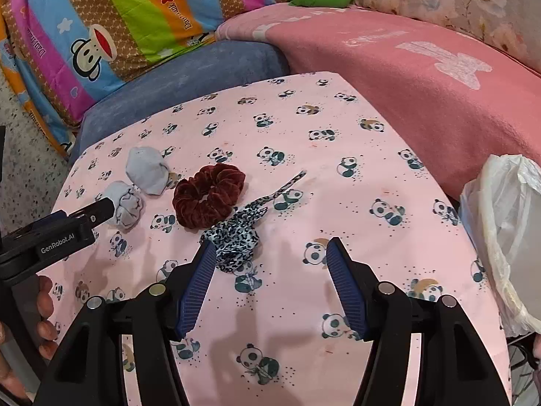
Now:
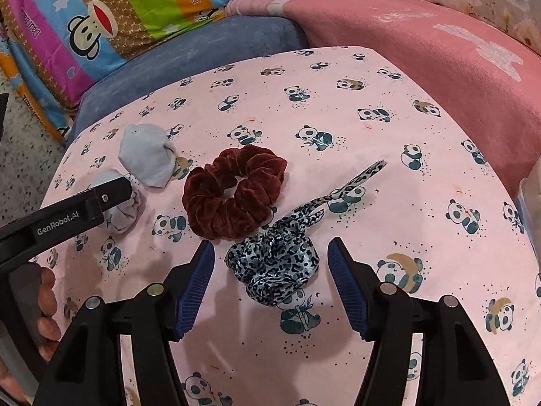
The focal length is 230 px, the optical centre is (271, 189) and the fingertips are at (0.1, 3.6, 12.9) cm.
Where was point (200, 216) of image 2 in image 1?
[183, 212]
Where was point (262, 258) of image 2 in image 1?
[222, 238]
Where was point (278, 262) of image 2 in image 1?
[231, 240]
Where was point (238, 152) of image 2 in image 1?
[212, 169]
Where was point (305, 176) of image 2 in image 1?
[260, 185]
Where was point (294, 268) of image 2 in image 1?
[241, 243]
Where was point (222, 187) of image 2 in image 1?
[200, 193]
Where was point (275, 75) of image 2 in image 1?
[249, 104]
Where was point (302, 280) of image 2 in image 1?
[246, 251]
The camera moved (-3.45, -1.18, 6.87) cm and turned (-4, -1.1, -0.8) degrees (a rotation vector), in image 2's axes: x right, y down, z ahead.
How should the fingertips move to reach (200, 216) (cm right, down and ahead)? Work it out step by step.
Match in image 1: (183, 212)
Lens distortion: small
With the camera's turn undone = (183, 212) rotated by (4, 1.1, 0.8) degrees = (188, 195)
Parallax in y = 195 − 216 = -21 px
Pixels from centre = 195 − 189 = 6 px
Depth = (focal length × move down − pixels from centre × move ahead) / parallax = (230 × (-1.18) − 6 × 6.87) / (-21) = (-271.4 − 41.22) / (-21) = -312.62 / (-21) = 14.9 cm
Right of the camera ≈ -4.8 cm
Down from the camera ≈ 1.8 cm
From the fingertips = (right, down, depth) − fingertips = (-4.8, 1.8, 14.9) − (0.1, 3.6, 12.9) = (-4.9, -1.8, 2.0) cm
Between the fingers? no
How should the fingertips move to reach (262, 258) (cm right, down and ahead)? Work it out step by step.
Match in image 1: (222, 238)
Lens distortion: small
With the camera's turn undone = (222, 238) rotated by (4, 1.1, 0.8) degrees = (227, 221)
Parallax in y = 221 − 258 = -37 px
Pixels from centre = 221 − 189 = 32 px
Depth = (focal length × move down − pixels from centre × move ahead) / parallax = (230 × (-1.18) − 32 × 6.87) / (-37) = (-271.4 − 219.84) / (-37) = -491.24 / (-37) = 13.3 cm
Right of the camera = (x − centre x) × depth / focal length = (262 − 271) × 13.3 / 230 = -0.5 cm
Down from the camera = (y − centre y) × depth / focal length = (258 − 189) × 13.3 / 230 = 4.0 cm
From the fingertips = (right, down, depth) − fingertips = (-0.5, 4.0, 13.3) − (0.1, 3.6, 12.9) = (-0.6, 0.4, 0.4) cm
Between the fingers? yes
